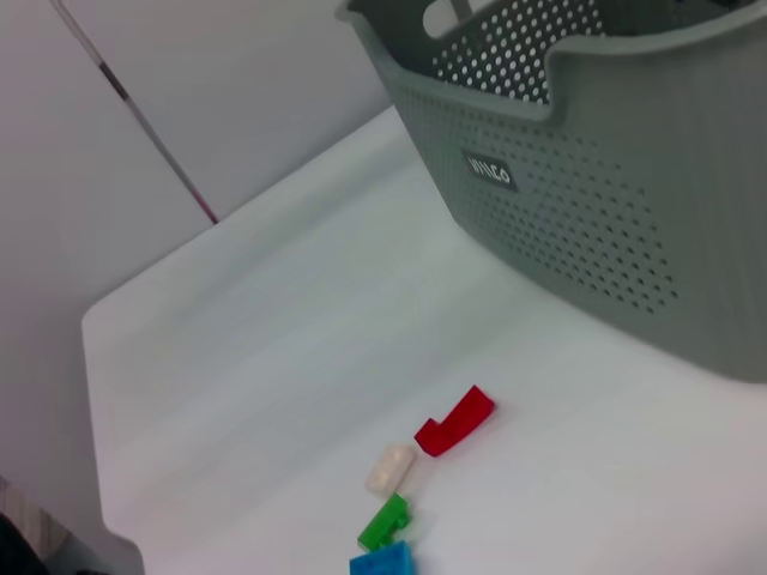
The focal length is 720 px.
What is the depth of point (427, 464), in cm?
42.4
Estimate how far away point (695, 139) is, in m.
0.277
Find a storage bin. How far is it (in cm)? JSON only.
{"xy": [601, 158], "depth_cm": 32.7}
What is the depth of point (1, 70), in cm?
70.9
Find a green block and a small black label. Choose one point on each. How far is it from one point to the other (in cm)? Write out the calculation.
Green block: pixel (392, 518), depth ≈ 38.8 cm
Small black label: pixel (488, 168), depth ≈ 43.5 cm
Gap in the image plane ≈ 20.3 cm
Depth gap = 43.5 − 38.8 = 4.7 cm
Distance = √(gap in the image plane² + depth gap²) = √(20.3² + 4.7²) = 20.8 cm
